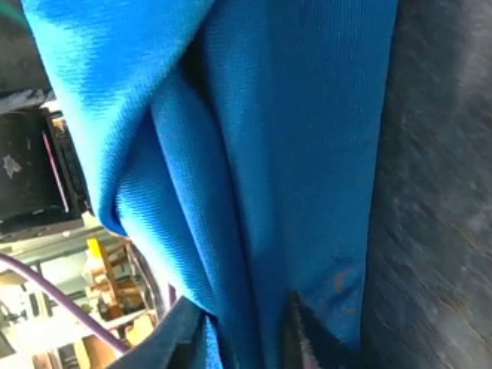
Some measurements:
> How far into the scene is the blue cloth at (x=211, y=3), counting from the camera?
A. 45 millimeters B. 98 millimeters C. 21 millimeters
B
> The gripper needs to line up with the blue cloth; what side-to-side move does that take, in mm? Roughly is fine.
4 millimeters left
